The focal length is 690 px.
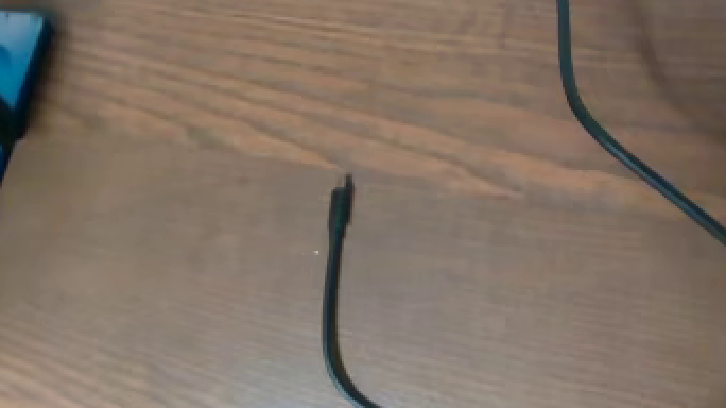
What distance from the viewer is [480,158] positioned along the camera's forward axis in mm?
387

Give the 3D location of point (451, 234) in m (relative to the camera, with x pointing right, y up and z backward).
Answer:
(0.047, -0.017, -0.379)

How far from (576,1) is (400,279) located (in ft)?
0.594

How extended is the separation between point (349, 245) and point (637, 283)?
0.149m

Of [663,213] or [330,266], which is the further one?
[330,266]

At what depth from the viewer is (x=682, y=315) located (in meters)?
0.344

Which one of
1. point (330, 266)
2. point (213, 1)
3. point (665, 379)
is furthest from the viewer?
point (213, 1)

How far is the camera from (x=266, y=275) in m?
0.396

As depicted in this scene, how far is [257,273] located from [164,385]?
87 mm

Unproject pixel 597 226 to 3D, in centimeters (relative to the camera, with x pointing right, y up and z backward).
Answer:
(11.8, -1.2, -36.4)

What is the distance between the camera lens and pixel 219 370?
0.387 metres

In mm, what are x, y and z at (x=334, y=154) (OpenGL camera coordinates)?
(-18, 29, -406)

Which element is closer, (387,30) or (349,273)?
(349,273)

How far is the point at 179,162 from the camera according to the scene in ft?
1.405

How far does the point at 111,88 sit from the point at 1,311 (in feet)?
0.543

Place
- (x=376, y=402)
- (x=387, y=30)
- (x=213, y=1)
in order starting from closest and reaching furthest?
(x=376, y=402) → (x=387, y=30) → (x=213, y=1)

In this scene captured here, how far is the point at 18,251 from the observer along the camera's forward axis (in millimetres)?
439

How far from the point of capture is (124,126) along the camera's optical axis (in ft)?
1.461

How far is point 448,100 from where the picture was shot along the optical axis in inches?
15.76

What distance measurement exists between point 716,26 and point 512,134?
0.373ft

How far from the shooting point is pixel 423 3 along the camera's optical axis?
16.55 inches

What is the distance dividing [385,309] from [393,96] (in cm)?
12.3

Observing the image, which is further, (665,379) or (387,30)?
(387,30)
